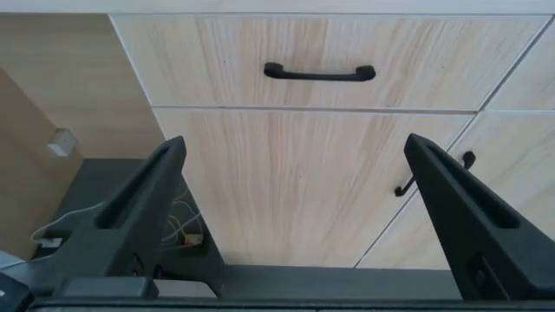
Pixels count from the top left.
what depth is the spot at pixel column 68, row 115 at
Around 46.1 inches.
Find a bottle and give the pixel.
Bottle not visible.
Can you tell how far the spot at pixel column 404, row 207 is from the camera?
Around 26.8 inches.
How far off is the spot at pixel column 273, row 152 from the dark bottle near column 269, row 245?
No dark bottle in this image.
